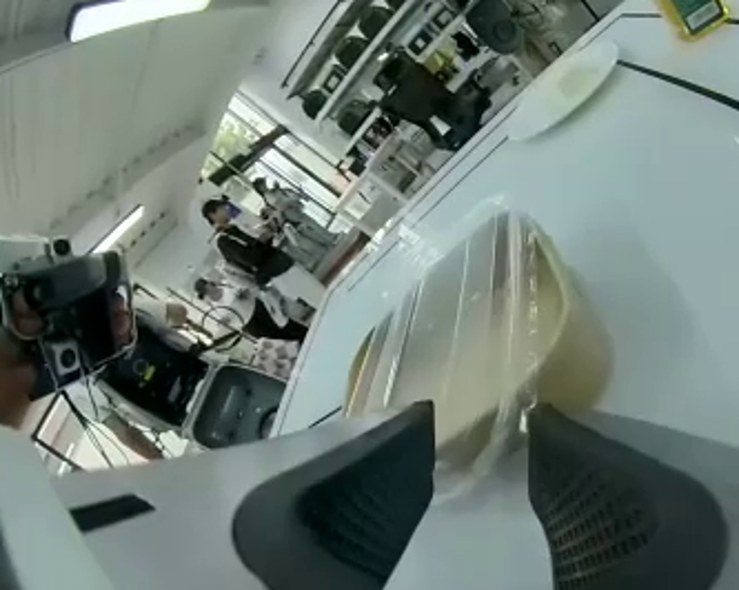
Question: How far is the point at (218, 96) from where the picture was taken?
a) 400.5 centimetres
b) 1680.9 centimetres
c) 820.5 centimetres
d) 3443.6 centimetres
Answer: a) 400.5 centimetres

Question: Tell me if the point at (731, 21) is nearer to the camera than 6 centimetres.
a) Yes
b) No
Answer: b) No

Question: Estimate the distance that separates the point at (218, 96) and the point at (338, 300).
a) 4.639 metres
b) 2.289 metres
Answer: a) 4.639 metres

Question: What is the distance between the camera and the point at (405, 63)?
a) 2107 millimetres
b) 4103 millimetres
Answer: a) 2107 millimetres

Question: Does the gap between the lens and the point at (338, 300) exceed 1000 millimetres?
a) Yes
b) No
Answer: b) No

